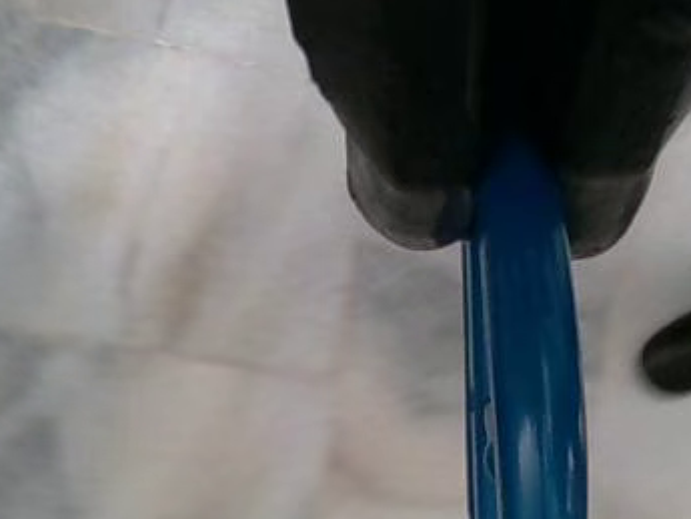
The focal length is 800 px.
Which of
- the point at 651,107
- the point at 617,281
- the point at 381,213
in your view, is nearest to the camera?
the point at 651,107

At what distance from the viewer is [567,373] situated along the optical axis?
76 millimetres

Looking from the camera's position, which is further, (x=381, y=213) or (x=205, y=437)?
(x=205, y=437)

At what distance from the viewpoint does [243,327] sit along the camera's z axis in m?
0.74

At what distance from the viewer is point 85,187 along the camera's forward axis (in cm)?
74.3

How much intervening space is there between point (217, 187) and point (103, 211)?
10.4 centimetres

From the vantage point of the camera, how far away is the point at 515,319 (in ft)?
0.25

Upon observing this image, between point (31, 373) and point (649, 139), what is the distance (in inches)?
30.87

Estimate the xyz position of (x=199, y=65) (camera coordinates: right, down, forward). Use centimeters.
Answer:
(-12.5, -16.8, 72.6)

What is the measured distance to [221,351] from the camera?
29.50 inches

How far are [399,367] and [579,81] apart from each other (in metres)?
0.70

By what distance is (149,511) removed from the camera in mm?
787

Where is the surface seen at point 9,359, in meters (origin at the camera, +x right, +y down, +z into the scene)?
(-0.312, 0.095, 0.780)

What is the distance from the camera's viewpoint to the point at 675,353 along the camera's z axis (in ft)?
2.30

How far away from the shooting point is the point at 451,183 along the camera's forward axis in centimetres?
8.0

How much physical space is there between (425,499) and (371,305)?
0.636 ft

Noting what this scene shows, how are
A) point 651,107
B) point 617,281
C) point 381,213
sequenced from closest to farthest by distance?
point 651,107
point 381,213
point 617,281

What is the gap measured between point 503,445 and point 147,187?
69.2 centimetres

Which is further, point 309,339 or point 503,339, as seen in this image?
point 309,339

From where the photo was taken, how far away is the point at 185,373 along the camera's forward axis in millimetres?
756

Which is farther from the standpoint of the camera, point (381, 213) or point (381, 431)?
point (381, 431)

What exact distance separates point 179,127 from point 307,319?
204 mm

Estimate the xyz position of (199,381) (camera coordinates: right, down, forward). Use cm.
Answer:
(-13.3, 11.4, 75.6)
